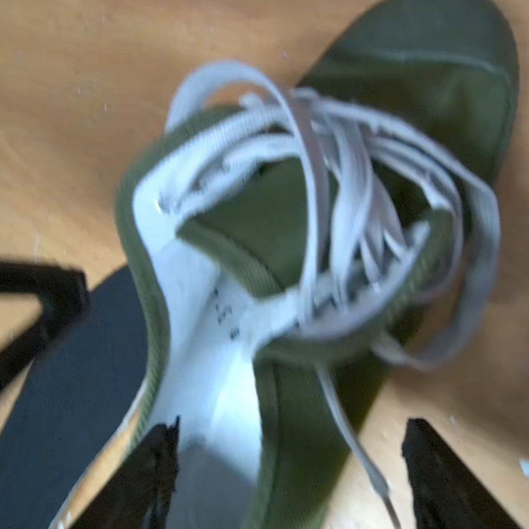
Query: I need the approach-axis distance from the fingertips to the shoe located at x=425, y=66. Measure in centimeters.
Result: 11.4 cm
Query: Which way is the shoe located at x=425, y=66 from the fingertips, left or right, and how far (centimeters)?
Result: right by 6.4 cm
